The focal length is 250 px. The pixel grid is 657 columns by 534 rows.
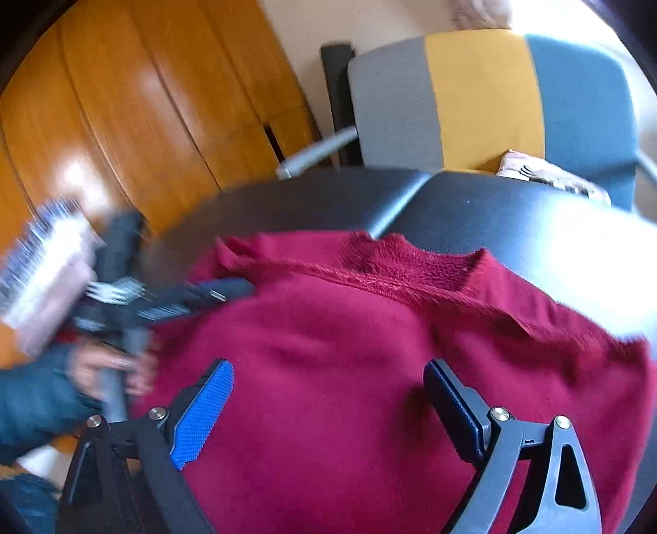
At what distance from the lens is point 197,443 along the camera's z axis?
0.227 ft

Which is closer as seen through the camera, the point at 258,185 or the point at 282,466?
the point at 282,466

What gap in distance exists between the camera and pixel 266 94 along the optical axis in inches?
41.61

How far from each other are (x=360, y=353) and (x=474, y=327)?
72 millimetres

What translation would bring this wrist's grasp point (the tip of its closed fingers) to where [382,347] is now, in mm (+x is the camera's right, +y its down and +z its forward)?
(31, -2, 12)

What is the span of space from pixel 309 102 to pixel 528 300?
1606 mm

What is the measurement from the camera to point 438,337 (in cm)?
14.4

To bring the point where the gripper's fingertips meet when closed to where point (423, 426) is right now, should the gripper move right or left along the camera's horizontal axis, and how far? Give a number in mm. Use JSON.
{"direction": "right", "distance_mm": 46}

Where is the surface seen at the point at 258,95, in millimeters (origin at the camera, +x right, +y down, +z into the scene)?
(-372, -1026, 1028)

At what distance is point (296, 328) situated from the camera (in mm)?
170

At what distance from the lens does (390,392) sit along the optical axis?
12.4cm

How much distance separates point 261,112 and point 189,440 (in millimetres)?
1453

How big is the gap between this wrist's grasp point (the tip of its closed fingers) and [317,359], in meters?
0.024

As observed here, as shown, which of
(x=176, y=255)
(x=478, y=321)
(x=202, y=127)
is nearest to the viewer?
(x=478, y=321)

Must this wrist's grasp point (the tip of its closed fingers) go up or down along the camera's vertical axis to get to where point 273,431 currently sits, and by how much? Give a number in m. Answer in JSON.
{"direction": "down", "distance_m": 0.044}

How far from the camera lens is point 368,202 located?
0.348m

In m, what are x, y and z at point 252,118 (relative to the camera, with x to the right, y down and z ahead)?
(-0.392, -0.887, 1.065)

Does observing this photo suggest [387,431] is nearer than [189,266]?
Yes

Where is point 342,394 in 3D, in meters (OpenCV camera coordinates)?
(0.008, 0.059, 0.131)

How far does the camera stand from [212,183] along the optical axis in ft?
3.458

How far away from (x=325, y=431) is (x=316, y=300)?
90mm

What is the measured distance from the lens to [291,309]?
0.589 feet

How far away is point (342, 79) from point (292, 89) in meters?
0.465

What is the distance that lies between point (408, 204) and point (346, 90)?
3.131ft

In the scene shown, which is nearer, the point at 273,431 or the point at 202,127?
the point at 273,431

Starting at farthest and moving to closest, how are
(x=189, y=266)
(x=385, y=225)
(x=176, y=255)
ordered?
1. (x=176, y=255)
2. (x=189, y=266)
3. (x=385, y=225)

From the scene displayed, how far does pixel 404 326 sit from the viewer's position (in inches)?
5.86
